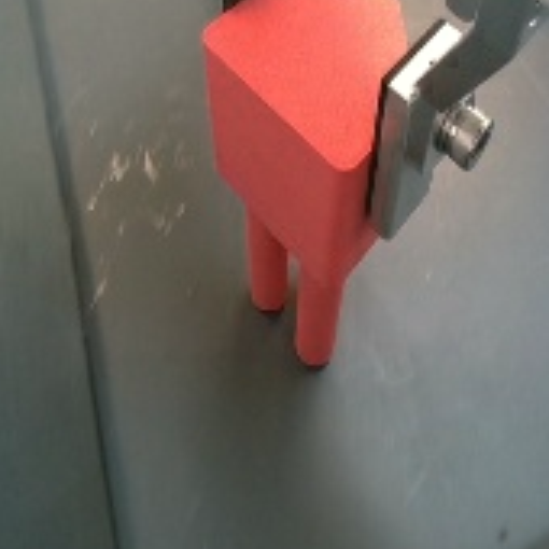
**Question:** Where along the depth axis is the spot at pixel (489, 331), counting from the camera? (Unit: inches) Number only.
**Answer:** 8.4

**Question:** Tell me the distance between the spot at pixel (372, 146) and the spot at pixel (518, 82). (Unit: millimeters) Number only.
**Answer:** 189

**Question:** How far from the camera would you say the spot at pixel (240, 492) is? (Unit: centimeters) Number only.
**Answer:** 18.9

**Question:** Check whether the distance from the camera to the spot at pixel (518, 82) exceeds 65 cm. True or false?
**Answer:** false

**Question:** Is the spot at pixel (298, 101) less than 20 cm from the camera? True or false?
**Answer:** true

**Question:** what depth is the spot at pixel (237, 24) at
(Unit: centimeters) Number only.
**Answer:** 13.9

